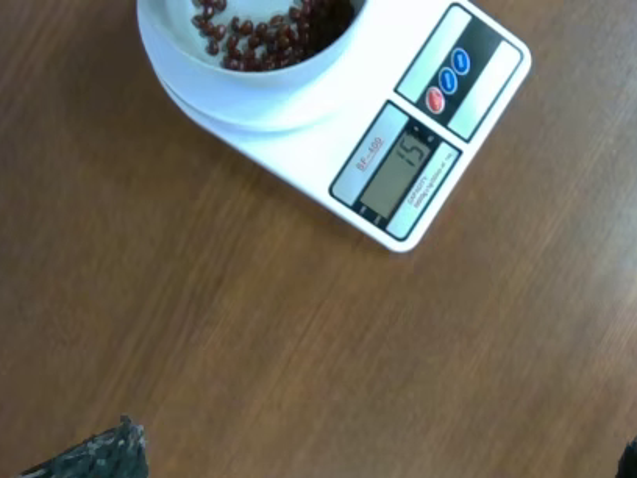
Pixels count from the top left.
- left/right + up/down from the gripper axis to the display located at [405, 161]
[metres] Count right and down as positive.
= (0.009, -0.002)
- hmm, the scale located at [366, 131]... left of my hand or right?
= left
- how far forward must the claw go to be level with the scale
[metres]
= 0.242
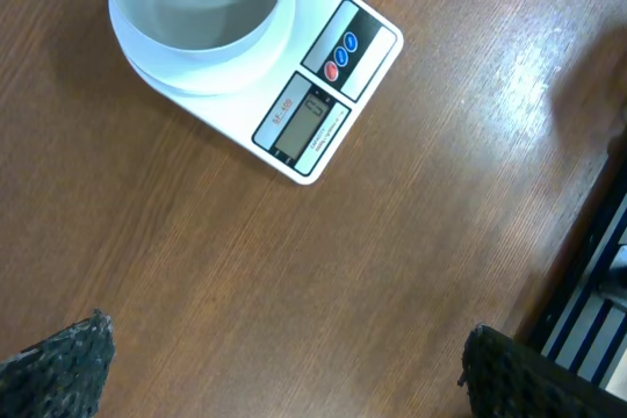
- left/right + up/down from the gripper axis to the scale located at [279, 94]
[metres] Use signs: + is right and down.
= (-0.012, -0.022)
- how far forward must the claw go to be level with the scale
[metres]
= 0.242
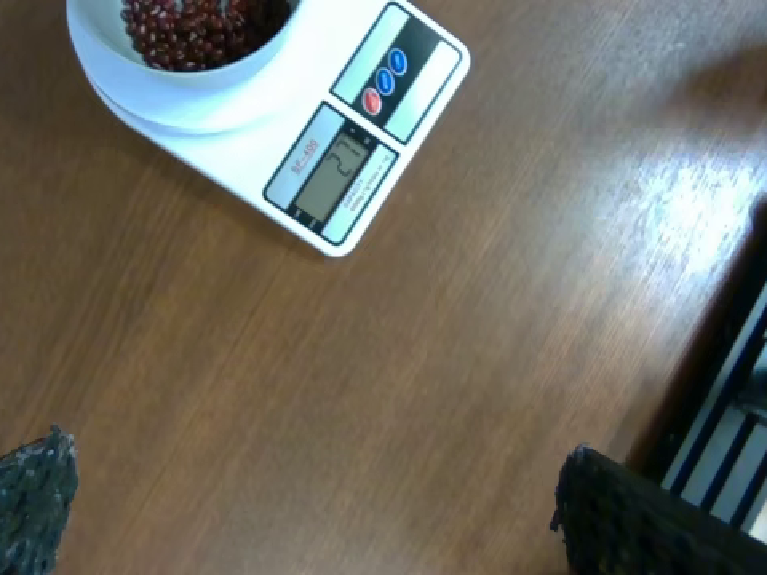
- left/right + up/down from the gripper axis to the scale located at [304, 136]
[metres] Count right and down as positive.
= (-0.012, -0.018)
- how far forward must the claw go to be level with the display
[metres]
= 0.236
